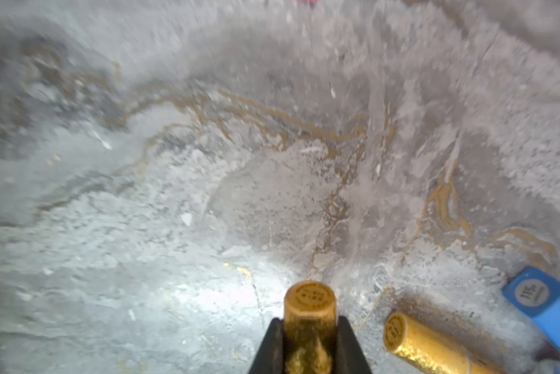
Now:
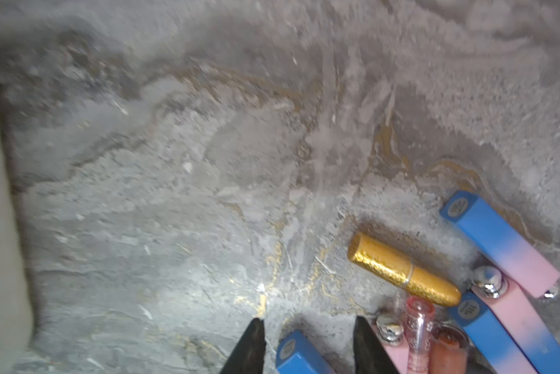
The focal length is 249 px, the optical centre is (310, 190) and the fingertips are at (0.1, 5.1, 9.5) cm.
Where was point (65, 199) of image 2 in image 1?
[29, 249]
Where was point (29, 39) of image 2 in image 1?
out of view
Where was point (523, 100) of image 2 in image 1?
out of view
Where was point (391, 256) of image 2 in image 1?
[442, 350]
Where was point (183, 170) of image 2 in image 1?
[180, 223]
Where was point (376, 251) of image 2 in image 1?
[425, 344]
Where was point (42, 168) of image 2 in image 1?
[0, 210]
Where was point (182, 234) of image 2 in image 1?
[175, 299]
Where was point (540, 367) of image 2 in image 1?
out of view
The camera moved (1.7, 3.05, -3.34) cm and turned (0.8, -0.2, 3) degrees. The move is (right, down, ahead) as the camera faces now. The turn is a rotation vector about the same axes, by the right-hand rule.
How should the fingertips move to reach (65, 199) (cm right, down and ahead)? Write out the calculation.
In image 1: (29, 249)
Lens distortion: small
With the camera's turn undone = (29, 249) rotated by (-0.8, 0.2, -3) degrees = (33, 267)
Parallax in y = 267 − 199 = 68 px
Pixels from centre = 267 − 190 = 77 px
Depth = (focal length × move down − pixels from centre × move ahead) / parallax = (249 × 3.05 − 77 × (-3.34)) / 68 = (759.45 − (-257.18)) / 68 = 1016.63 / 68 = 15.0 cm
Right of the camera = (x − centre x) × depth / focal length = (65 − 310) × 15.0 / 249 = -14.8 cm
Down from the camera = (y − centre y) × depth / focal length = (199 − 190) × 15.0 / 249 = 0.5 cm
Offset = (right, down, depth) − fingertips = (-14.8, 0.5, 15.0) − (0.1, 5.1, 9.5) = (-14.9, -4.6, 5.5) cm
Is that point where the fingertips would close? no
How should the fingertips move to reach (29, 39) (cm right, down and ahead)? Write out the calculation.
In image 1: out of view, so can't triangulate
Depth by eye ≈ 13.9 cm
Right of the camera ≈ -15.8 cm
Down from the camera ≈ -7.9 cm
Offset = (right, down, depth) − fingertips = (-15.8, -7.9, 13.9) − (0.1, 5.1, 9.5) = (-15.9, -13.0, 4.4) cm
Is that point where the fingertips would close? no
